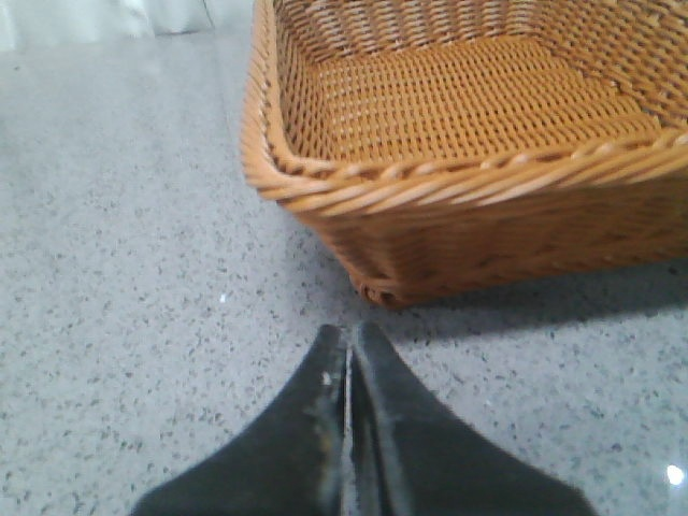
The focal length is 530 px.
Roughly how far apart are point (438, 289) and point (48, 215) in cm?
21.4

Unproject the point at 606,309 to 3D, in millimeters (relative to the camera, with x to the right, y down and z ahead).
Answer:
(93, 26, 189)

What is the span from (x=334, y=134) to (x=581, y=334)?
178mm

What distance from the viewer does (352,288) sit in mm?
211

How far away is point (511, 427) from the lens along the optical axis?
0.504ft

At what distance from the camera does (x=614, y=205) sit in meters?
0.157

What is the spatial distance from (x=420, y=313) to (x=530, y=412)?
0.171ft

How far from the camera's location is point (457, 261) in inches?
6.81

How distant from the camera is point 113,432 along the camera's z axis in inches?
6.47

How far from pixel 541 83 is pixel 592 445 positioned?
25.4 cm

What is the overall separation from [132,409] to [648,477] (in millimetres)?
150

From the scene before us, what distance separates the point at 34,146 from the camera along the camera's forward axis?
1.198ft

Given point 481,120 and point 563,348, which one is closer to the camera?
point 563,348

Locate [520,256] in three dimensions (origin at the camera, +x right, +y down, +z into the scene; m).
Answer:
(0.058, 0.007, 0.176)

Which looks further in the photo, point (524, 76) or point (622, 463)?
point (524, 76)

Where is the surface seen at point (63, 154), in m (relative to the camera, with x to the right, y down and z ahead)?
(-0.184, -0.054, 0.350)

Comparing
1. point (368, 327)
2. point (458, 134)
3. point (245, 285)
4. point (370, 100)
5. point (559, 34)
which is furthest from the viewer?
point (559, 34)

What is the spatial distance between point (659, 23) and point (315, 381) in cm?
31.1

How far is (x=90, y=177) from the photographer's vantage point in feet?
1.036

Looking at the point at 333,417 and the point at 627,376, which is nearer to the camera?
the point at 333,417

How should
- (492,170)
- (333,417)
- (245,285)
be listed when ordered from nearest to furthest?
1. (333,417)
2. (492,170)
3. (245,285)

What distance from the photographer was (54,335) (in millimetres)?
203

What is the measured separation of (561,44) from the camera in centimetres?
37.7
